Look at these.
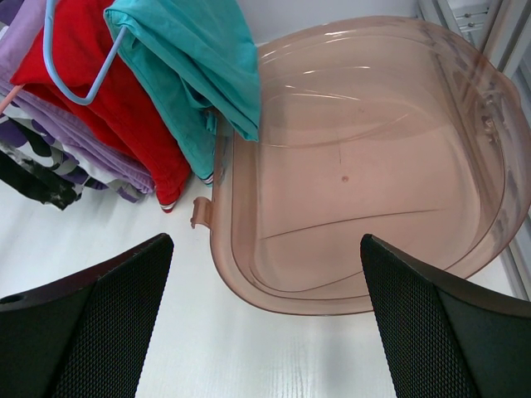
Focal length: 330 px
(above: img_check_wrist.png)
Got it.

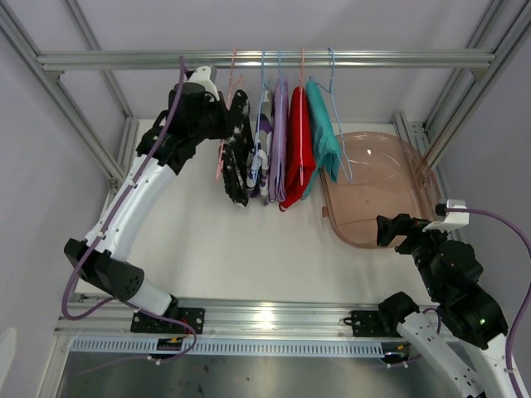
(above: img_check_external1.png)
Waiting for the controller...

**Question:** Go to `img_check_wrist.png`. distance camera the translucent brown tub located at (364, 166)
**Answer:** About 479mm

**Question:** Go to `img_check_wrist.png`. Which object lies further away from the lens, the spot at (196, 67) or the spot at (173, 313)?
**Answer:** The spot at (173, 313)

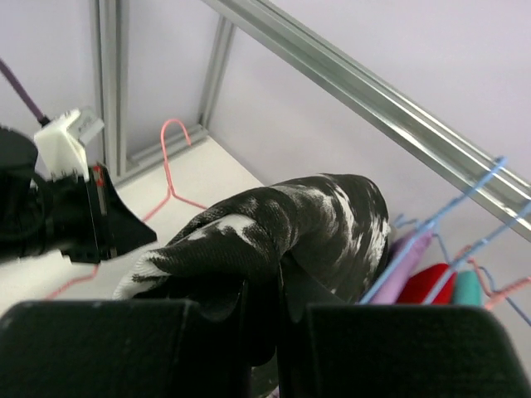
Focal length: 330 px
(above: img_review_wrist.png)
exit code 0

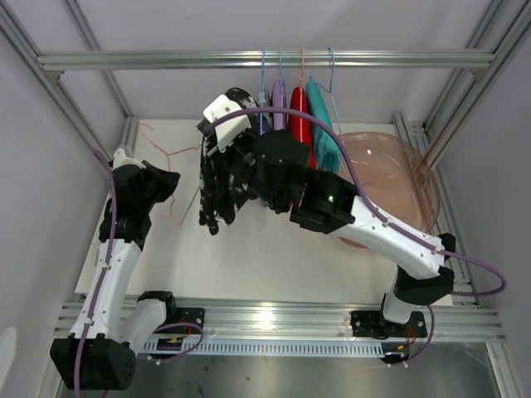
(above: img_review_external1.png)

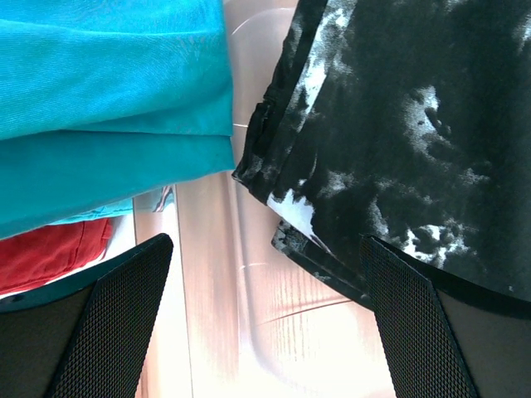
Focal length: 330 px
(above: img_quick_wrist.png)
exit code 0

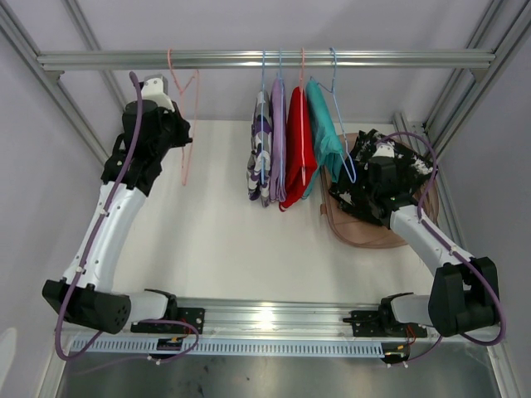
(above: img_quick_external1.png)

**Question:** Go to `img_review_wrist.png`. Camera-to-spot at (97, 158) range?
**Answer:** About 672mm

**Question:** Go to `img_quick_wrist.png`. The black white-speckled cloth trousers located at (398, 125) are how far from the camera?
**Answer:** About 190mm

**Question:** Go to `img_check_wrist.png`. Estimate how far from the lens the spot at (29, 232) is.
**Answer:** About 579mm

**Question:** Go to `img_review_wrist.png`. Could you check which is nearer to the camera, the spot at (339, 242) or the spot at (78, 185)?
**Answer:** The spot at (339, 242)

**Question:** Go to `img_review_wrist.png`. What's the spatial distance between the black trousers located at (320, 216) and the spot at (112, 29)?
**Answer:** About 490mm

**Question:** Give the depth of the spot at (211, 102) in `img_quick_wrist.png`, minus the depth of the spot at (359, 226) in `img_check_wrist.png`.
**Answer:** -255mm

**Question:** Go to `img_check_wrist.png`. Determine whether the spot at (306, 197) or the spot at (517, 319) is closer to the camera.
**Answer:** The spot at (517, 319)

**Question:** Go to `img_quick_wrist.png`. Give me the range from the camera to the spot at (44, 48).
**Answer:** About 89mm

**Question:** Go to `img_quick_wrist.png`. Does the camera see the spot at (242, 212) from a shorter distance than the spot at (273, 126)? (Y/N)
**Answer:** N

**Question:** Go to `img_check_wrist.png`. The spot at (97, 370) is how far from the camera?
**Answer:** About 87mm

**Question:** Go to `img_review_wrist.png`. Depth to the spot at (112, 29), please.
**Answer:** About 473mm

